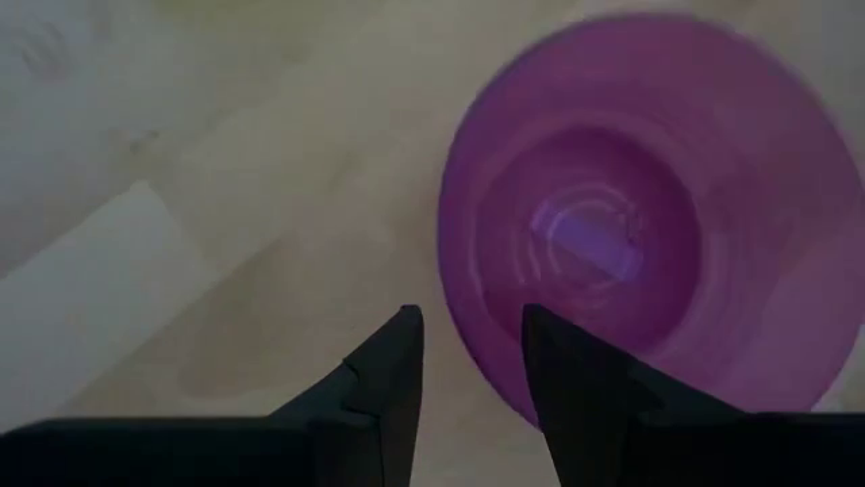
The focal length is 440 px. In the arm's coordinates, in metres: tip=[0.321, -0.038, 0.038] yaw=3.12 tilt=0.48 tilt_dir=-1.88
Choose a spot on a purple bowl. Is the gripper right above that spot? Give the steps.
Purple bowl: pixel (635, 232)
Going straight down, the gripper lands at: (449, 317)
Gap right in the image ≈ 0.065 m
Gap up in the image ≈ 0.029 m
Image right, in the arm's axes = (cos(yaw), sin(yaw)) = (cos(3.12), sin(3.12)) = (-1.000, 0.022)
Image up, in the arm's axes = (-sin(yaw), cos(yaw)) = (-0.022, -1.000)
Move = gap right × image right + gap up × image up = 0.065 × (-1.000, 0.022) + 0.029 × (-0.022, -1.000) = (-0.066, -0.028) m
Target = tip + move = (0.321, -0.038) + (-0.066, -0.028) = (0.255, -0.066) m
Distance to move = √((-0.066)² + (-0.028)²) = 0.072 m
Lined up (within 0.02 m)? 0.072 ≥ 0.02, so no
